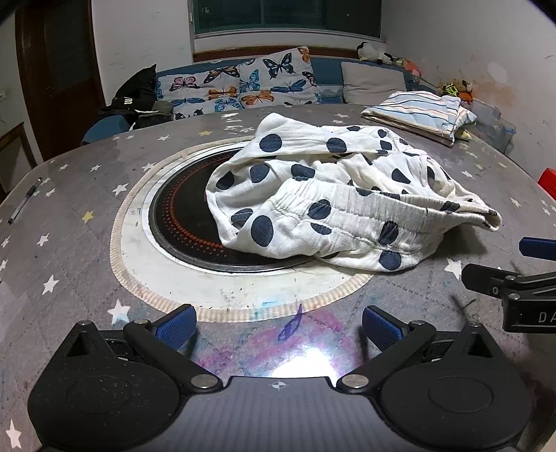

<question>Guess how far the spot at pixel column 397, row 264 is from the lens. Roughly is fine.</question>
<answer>approx. 0.19 m</answer>
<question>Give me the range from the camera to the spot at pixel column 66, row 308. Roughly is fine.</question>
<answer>approx. 0.17 m</answer>
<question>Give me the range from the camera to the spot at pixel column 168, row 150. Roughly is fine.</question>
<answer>approx. 0.38 m</answer>
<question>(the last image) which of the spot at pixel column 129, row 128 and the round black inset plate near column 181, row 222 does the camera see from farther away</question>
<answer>the spot at pixel column 129, row 128</answer>
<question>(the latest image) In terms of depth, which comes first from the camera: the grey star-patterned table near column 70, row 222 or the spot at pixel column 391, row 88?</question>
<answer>the grey star-patterned table near column 70, row 222</answer>
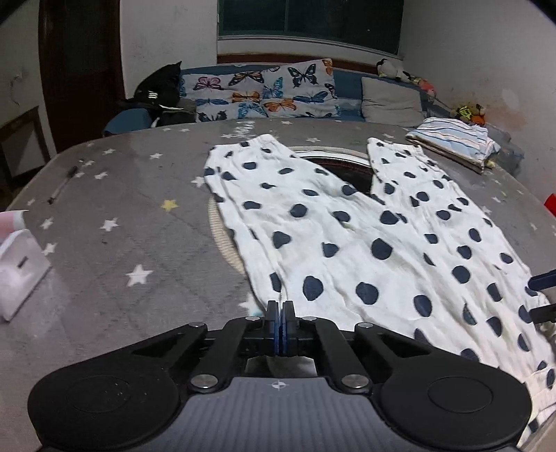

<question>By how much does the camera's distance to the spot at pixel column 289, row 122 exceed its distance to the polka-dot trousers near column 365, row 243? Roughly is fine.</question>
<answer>approx. 0.30 m</answer>
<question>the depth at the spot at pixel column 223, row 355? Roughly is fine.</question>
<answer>approx. 0.07 m</answer>
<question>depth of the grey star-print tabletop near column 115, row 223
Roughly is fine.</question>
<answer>approx. 0.26 m</answer>
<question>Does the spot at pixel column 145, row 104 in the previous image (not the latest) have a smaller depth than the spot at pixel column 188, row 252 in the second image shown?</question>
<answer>no</answer>
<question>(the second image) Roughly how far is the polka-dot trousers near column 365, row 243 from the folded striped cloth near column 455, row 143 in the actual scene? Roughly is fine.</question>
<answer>approx. 0.46 m</answer>
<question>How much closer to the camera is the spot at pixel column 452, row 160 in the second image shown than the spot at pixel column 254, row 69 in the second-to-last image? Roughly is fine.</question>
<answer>1.10 m</answer>
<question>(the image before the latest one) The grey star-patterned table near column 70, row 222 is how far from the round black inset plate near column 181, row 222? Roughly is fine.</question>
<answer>approx. 0.17 m</answer>
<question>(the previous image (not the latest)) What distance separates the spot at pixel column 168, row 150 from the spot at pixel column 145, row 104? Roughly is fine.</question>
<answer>approx. 1.33 m</answer>
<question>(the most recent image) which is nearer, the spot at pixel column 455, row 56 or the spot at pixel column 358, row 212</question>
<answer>the spot at pixel column 358, row 212</answer>
